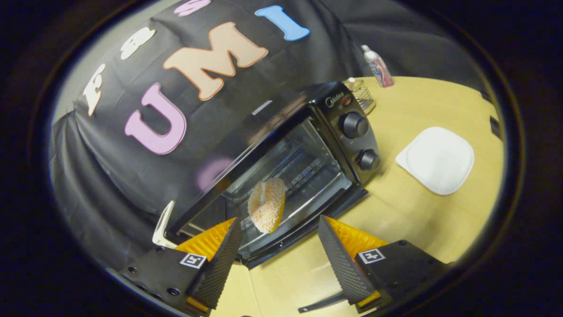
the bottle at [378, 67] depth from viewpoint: 359 mm
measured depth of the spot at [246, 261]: 206 mm
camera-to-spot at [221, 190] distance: 152 mm
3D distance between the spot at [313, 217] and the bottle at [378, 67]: 554 mm
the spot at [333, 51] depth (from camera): 567 mm
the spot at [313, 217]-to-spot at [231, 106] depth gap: 345 mm
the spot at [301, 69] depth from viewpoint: 574 mm
